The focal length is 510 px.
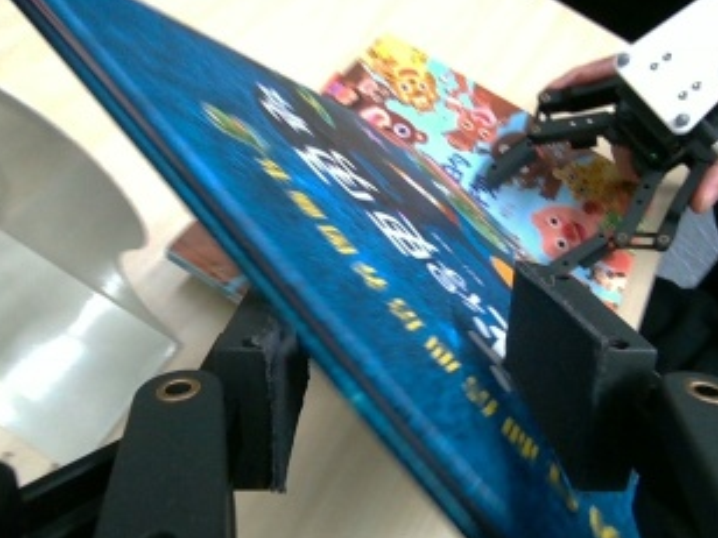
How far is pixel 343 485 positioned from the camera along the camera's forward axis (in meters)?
0.29

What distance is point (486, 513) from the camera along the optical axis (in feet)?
0.26

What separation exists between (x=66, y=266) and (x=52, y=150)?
145mm

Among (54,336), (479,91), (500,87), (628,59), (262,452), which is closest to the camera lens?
(262,452)

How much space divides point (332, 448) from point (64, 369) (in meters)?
0.16

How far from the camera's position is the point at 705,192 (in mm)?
287

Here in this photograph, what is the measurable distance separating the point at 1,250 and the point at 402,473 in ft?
0.90

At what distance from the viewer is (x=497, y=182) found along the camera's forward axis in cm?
34.8

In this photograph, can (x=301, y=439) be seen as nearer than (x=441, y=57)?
Yes

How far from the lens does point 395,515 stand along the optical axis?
0.933 feet

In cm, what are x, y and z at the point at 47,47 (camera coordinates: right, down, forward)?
(-23.7, -16.8, 38.5)

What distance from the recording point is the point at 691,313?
479mm

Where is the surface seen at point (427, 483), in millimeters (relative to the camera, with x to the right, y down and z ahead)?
(11, 35, 81)

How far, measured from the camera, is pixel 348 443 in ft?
0.97

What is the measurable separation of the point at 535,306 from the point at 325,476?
23.1 centimetres

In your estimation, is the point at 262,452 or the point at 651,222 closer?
the point at 262,452

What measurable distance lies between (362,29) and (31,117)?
36.7 centimetres

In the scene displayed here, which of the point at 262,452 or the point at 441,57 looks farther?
the point at 441,57

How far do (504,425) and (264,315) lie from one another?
45 millimetres

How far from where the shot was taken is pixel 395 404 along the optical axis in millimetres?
84

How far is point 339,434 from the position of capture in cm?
29.9

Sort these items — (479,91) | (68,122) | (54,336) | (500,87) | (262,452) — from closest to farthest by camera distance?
1. (262,452)
2. (54,336)
3. (68,122)
4. (479,91)
5. (500,87)

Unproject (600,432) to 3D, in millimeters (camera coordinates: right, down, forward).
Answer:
(36, 24, 74)
